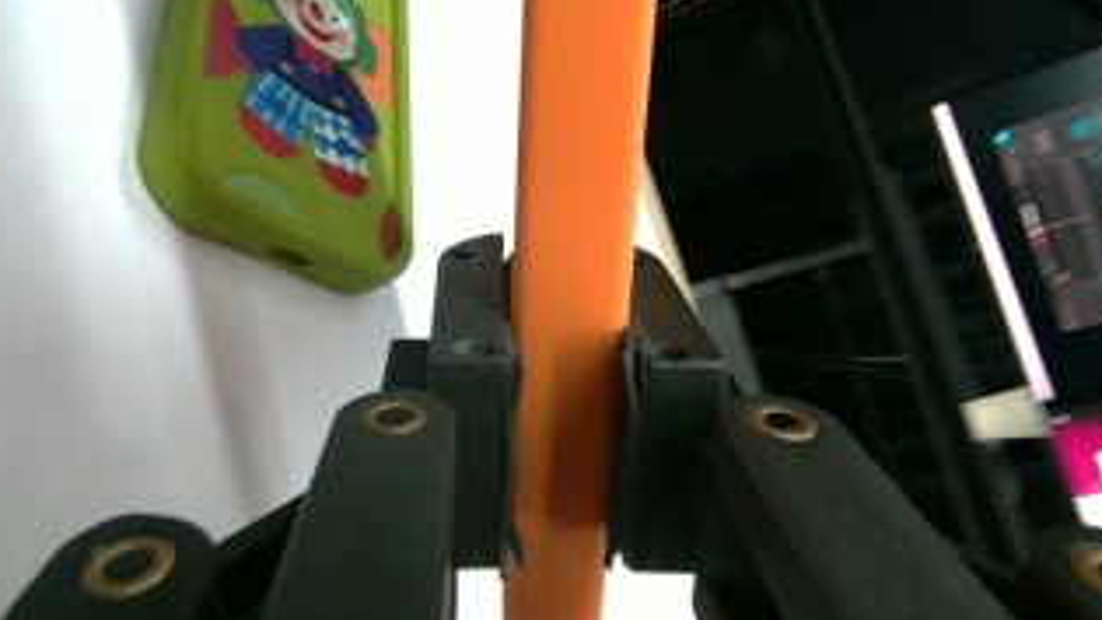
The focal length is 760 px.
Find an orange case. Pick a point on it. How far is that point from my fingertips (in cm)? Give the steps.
Where the fingertips would meet: at (528, 286), depth ≈ 11.2 cm
Orange case: at (578, 173), depth ≈ 7.6 cm
Ahead = object depth − fingertip depth = 7.6 − 11.2 = -3.6 cm
Right of the fingertips ≈ 0.2 cm
Down from the fingertips ≈ -1.3 cm
Distance = √(ahead² + right² + down²) = √((-3.6)² + 0.2² + (-1.3)²) = 3.8 cm
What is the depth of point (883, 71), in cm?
111.6
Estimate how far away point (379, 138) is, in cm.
21.3
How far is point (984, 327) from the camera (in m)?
1.148
